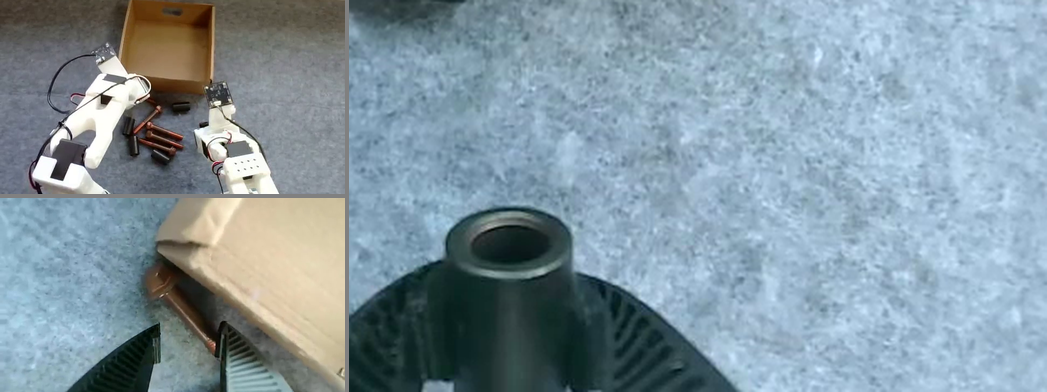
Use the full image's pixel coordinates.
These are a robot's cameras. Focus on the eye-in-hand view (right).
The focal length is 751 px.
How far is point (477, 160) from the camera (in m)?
0.145
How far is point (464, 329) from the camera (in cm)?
10.8
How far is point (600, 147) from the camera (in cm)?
14.6
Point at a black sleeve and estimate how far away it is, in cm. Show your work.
Pixel: (506, 341)
Endpoints: (432, 333), (583, 330)
Span in pixels = √((583 - 432)² + (333 - 330)²) = 151 px
Real span ≈ 2.2 cm
Depth = focal length · real span / span in pixels = 751 · 2.2 / 151 = 10.9 cm
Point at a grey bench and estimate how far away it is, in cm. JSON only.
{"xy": [853, 86], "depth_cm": 15.0}
